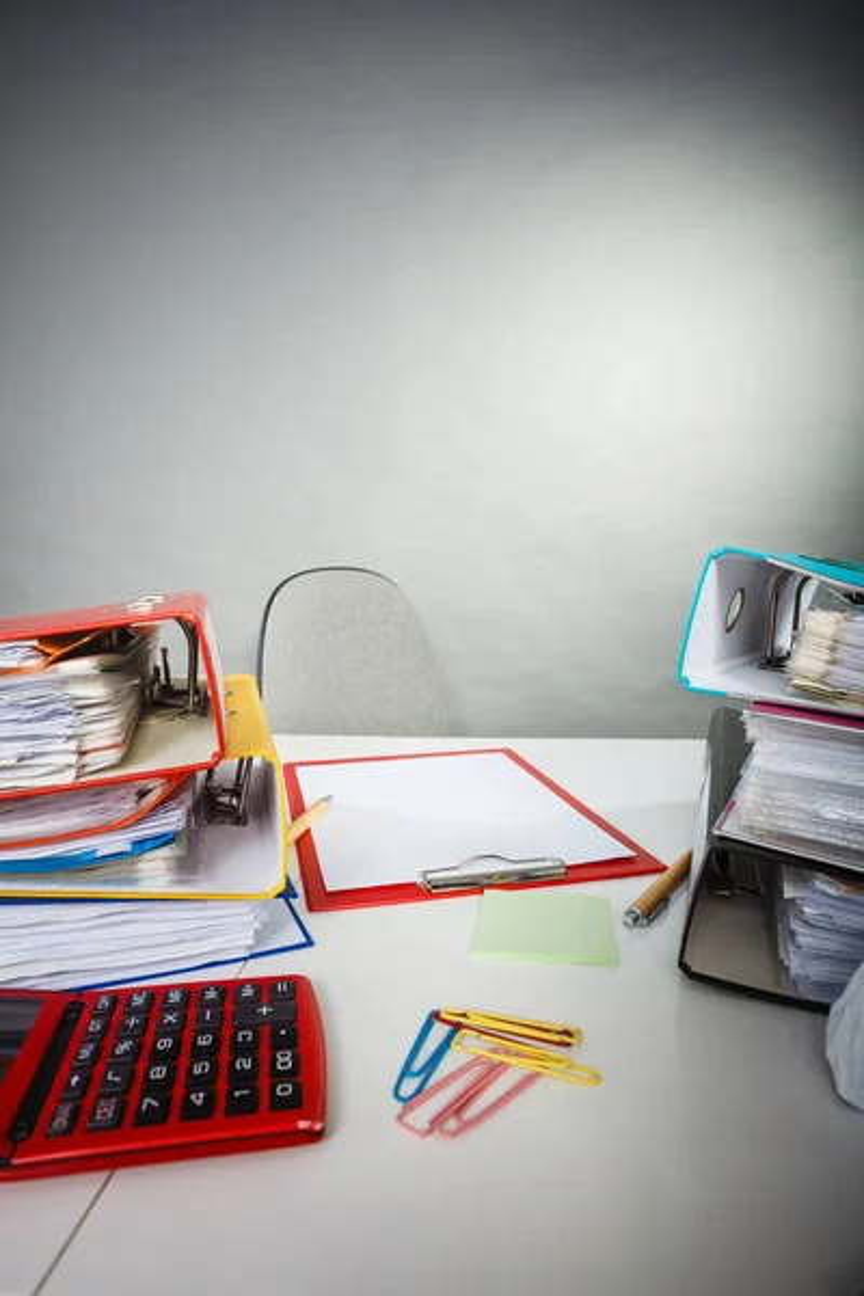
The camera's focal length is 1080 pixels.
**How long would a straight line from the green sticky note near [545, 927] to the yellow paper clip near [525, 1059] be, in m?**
0.117 m

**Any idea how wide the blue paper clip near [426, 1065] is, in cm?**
1.5 cm

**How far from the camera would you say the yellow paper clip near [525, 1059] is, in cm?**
52.4 cm

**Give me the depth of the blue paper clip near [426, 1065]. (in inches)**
20.3 in

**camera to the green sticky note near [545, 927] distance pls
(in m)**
0.633 m

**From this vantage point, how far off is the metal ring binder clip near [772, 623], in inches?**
26.4 in

